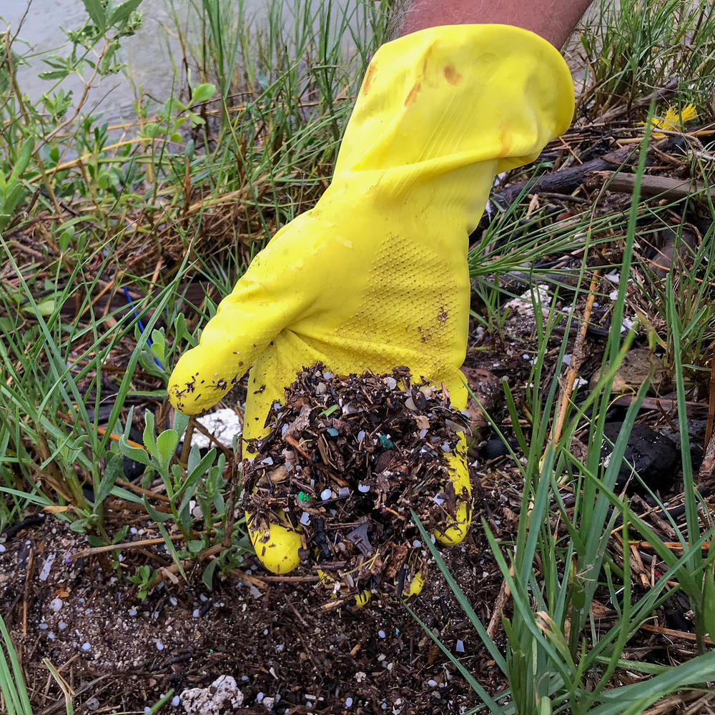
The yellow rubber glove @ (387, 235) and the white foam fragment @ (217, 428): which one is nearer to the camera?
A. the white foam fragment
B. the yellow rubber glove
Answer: B
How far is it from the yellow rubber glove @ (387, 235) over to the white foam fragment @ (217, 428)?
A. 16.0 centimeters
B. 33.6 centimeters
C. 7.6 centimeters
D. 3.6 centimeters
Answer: A
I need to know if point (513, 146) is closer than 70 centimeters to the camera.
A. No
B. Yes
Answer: B
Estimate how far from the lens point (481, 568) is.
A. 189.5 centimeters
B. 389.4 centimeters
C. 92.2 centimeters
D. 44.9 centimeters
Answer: D
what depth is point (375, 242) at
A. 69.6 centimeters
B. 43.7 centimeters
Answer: B
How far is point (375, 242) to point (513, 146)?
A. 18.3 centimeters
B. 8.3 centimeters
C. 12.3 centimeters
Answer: B
